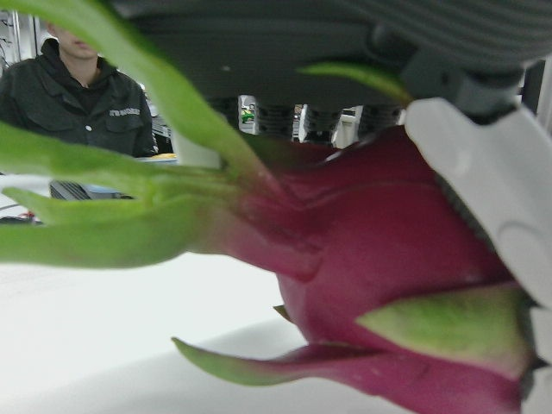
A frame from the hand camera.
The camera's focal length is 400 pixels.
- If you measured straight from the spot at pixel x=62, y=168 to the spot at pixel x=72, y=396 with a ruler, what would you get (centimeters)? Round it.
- roughly 16 centimeters
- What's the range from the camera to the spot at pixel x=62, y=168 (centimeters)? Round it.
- Its depth is about 10 centimeters.
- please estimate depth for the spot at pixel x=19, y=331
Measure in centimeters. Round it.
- Approximately 25 centimeters.
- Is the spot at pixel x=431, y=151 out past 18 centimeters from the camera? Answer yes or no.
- no
